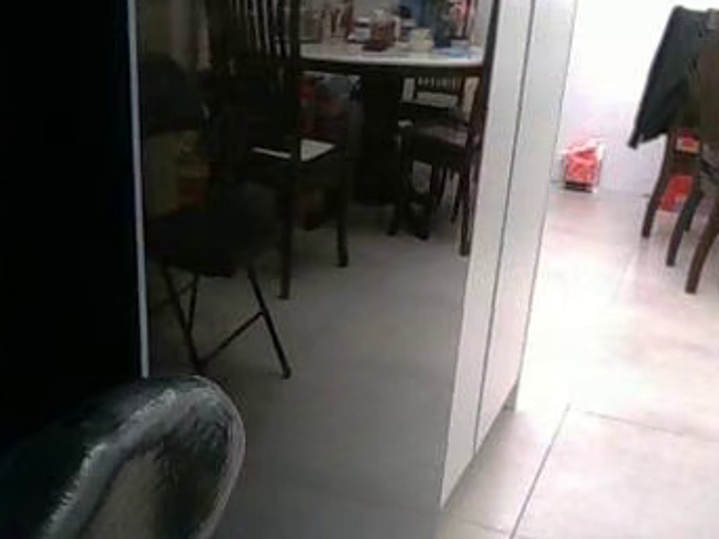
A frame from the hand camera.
Find the distance between point (1, 489) and the camera. Measure in m. Number only.
Answer: 0.069
At what distance from the camera does point (116, 454) appear? Measure in m. Number only.
Answer: 0.075
Can you tell how far point (57, 466) is from the camera? Measure in m. Number only.
Answer: 0.072
